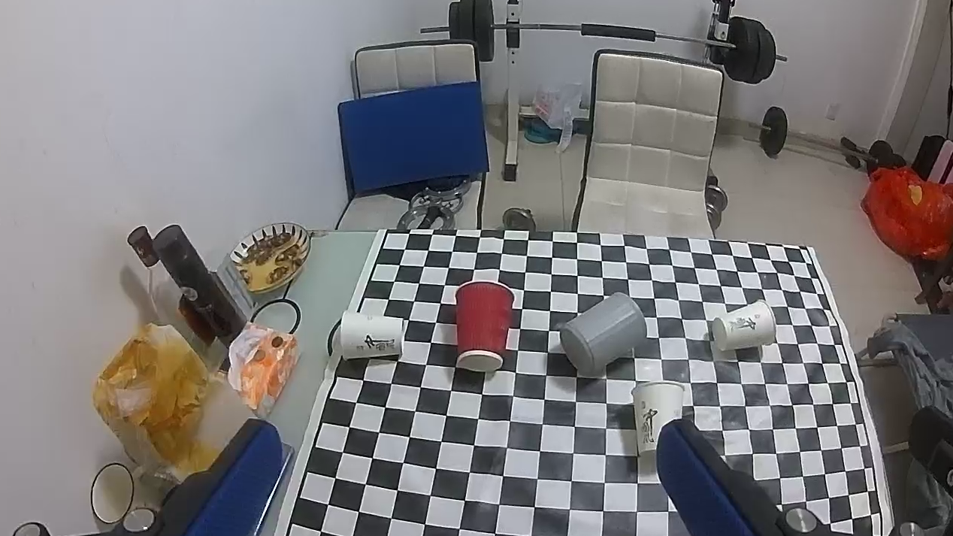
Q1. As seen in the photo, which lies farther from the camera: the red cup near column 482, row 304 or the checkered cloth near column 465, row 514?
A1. red cup

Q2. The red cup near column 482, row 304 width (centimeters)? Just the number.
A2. 7.6

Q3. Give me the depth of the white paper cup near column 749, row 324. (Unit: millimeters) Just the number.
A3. 608

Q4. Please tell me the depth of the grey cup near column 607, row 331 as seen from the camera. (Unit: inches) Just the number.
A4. 24.0

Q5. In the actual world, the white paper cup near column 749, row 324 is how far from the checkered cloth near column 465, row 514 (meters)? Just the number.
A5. 0.494

